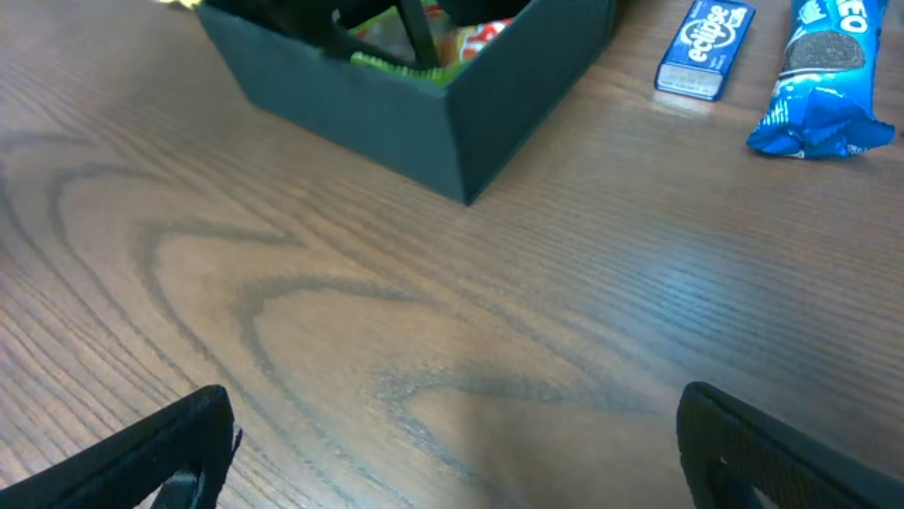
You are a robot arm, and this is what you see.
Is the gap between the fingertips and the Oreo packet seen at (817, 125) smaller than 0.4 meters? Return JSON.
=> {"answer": true}
